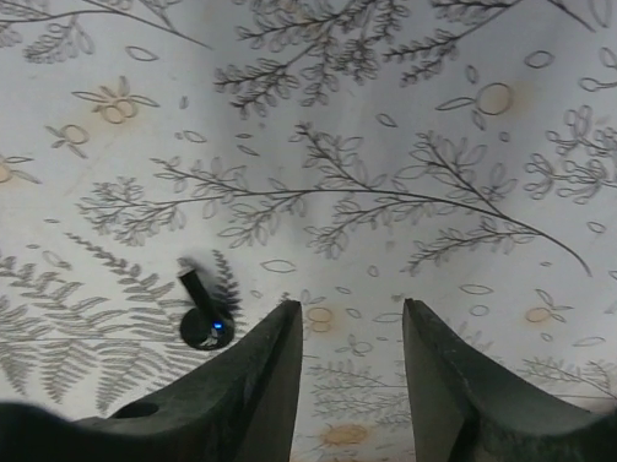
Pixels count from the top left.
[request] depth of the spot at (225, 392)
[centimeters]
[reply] ~8.2 centimeters
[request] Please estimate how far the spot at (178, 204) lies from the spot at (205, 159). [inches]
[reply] ~0.7 inches
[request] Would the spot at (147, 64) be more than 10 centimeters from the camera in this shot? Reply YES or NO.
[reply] YES
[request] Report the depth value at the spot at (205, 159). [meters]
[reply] ~0.146 meters
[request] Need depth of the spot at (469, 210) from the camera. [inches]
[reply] ~6.1 inches
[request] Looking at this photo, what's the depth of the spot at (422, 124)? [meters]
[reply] ~0.137 meters
